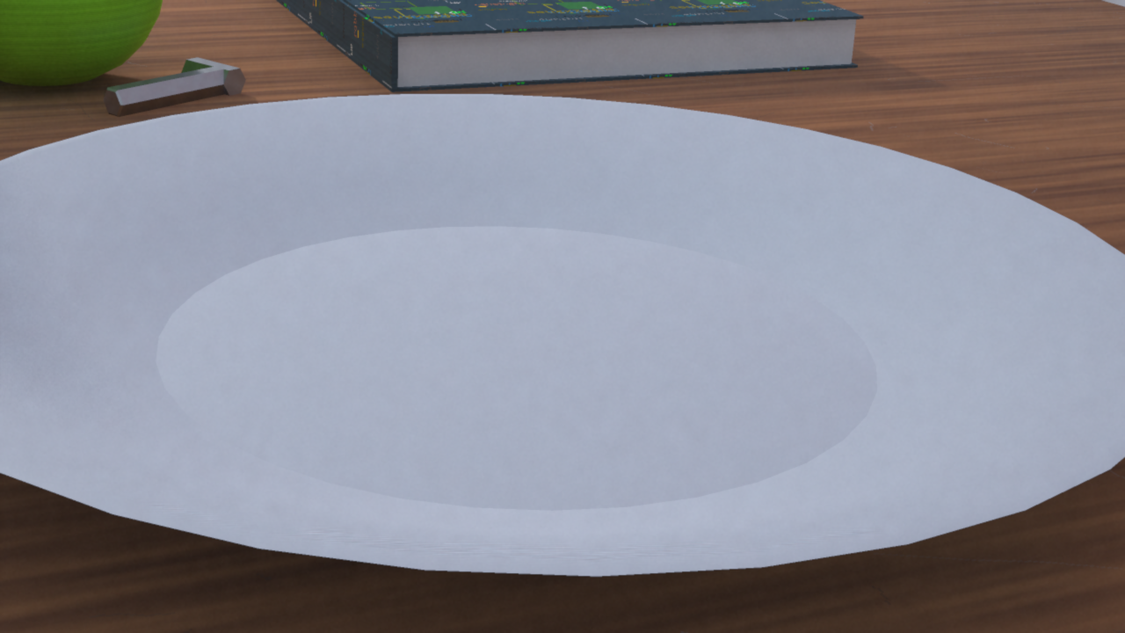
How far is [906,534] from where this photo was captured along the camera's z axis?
0.204 m

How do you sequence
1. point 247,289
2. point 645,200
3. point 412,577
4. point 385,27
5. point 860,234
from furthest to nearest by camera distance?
point 385,27, point 645,200, point 860,234, point 247,289, point 412,577

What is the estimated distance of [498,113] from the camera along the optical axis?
40.0 centimetres

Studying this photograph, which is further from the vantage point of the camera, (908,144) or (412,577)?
(908,144)

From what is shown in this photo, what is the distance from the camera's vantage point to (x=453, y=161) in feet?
1.263

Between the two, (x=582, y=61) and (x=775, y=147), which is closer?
(x=775, y=147)

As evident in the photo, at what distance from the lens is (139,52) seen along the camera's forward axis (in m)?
0.530

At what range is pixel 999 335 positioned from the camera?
298 mm

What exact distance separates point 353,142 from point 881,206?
0.409ft

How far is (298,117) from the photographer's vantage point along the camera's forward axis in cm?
38.6

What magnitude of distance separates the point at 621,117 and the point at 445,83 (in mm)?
119

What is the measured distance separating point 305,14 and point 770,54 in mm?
169

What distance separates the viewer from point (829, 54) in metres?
0.557

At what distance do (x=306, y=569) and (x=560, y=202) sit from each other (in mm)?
161

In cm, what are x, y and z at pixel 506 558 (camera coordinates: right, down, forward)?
(-0.7, 2.9, 19.4)

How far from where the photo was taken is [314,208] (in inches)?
14.22

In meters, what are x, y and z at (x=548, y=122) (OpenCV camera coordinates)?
(-0.003, -0.048, 0.398)
